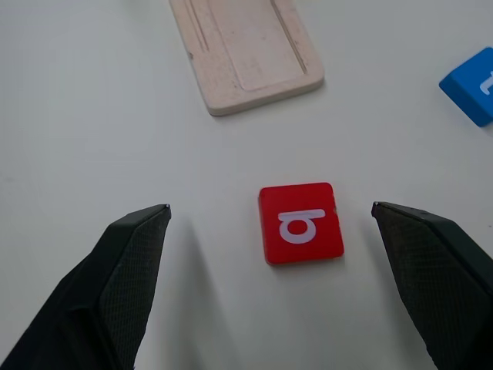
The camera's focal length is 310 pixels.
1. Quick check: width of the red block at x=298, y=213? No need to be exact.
Maybe 1 in.
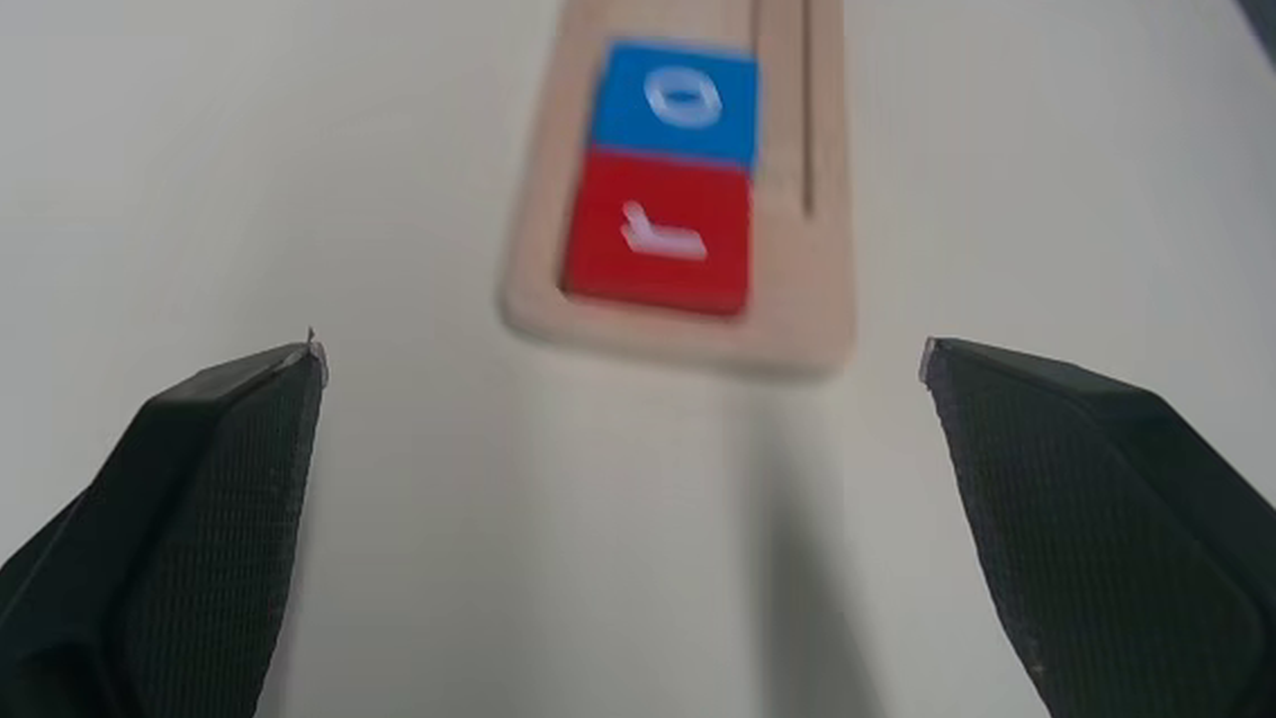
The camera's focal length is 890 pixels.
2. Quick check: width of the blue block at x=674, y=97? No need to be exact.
Maybe 1 in.
